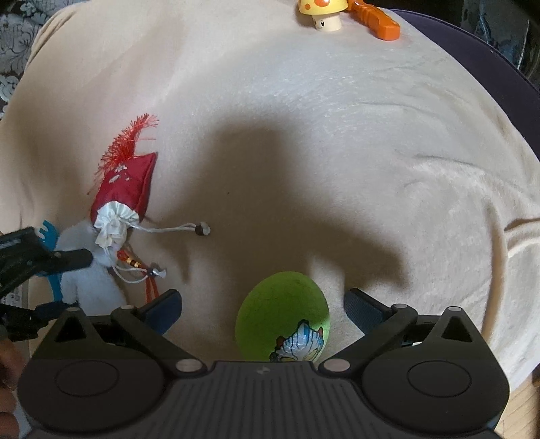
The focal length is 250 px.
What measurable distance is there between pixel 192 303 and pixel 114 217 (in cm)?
11.6

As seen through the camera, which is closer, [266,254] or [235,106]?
[266,254]

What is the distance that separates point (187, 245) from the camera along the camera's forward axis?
0.204 metres

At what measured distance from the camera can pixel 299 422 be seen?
0.115ft

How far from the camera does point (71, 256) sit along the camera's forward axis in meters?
0.191

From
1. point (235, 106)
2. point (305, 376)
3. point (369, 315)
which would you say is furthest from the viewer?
point (235, 106)

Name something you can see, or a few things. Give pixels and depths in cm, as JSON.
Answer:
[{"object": "green egg", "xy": [284, 314], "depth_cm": 10.2}, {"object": "cream blanket", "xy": [337, 135], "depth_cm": 19.2}]

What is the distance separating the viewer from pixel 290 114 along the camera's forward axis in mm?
217

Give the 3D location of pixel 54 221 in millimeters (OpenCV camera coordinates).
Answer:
(-346, -4, 303)

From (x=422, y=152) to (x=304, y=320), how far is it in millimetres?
157

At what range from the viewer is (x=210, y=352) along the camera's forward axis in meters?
0.165

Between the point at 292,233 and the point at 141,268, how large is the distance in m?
0.145

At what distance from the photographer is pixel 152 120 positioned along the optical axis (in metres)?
0.291

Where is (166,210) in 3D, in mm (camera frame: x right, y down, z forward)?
(-92, -13, 225)

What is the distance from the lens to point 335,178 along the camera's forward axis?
179 mm

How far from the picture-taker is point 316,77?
22.6 centimetres

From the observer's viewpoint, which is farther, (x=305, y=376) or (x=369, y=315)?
(x=369, y=315)

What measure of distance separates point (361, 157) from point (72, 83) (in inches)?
17.14
